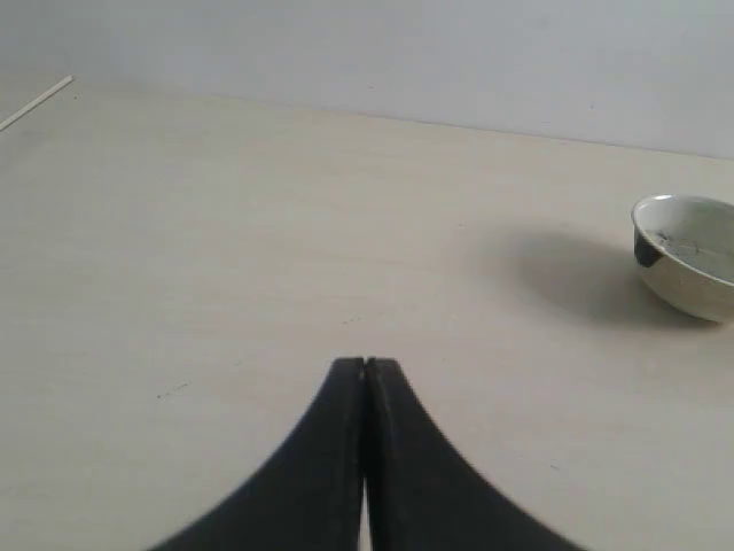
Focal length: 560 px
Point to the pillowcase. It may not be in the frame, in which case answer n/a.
n/a
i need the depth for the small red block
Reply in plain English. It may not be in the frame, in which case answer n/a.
n/a
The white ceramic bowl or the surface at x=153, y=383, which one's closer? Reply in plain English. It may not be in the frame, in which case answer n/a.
The nearer to the camera, of the surface at x=153, y=383 and the white ceramic bowl, is the surface at x=153, y=383.
